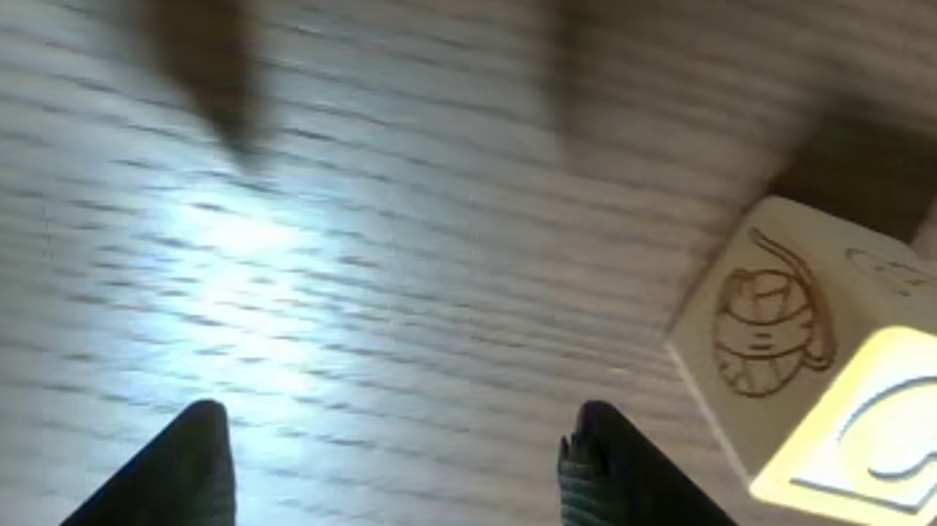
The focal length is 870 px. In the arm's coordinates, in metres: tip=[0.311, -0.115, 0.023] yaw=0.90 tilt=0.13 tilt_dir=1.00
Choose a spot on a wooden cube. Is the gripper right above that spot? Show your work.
Wooden cube: pixel (860, 393)
Spot straight below the gripper: (354, 279)
Error right in the image ≈ 0.059 m
Error up in the image ≈ 0.000 m
Image right, in the arm's axes = (cos(yaw), sin(yaw)) = (cos(0.90), sin(0.90)) = (0.622, 0.783)
Image up, in the arm's axes = (-sin(yaw), cos(yaw)) = (-0.783, 0.622)
Move = error right × image right + error up × image up = 0.059 × (0.622, 0.783) + 0.000 × (-0.783, 0.622) = (0.037, 0.046) m
Goal = tip + move = (0.311, -0.115) + (0.037, 0.046) = (0.348, -0.069) m
Length of the move = √(0.037² + 0.046²) = 0.059 m
Lined up (within 0.02 m)? 0.059 ≥ 0.02, so no
